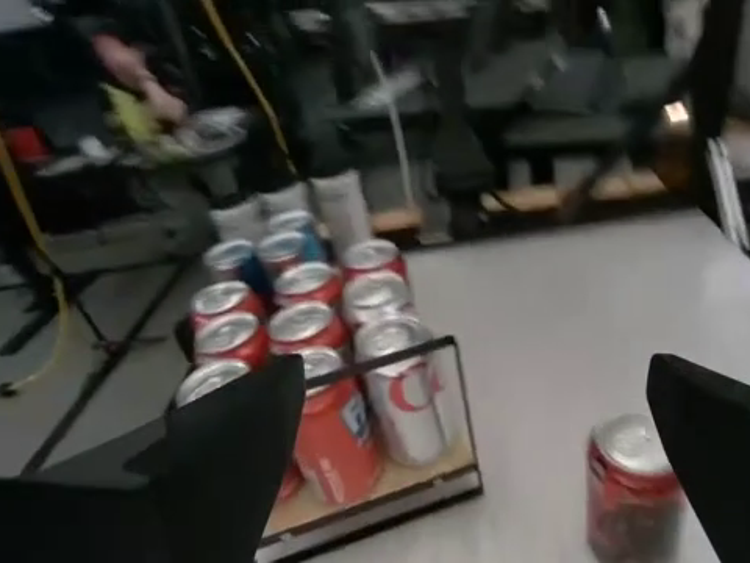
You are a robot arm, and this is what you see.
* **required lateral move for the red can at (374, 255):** left
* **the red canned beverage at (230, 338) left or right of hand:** left
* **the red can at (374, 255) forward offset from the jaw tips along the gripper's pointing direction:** 14.4 inches
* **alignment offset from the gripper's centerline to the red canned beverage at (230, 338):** 6.5 inches to the left; 4.7 inches down
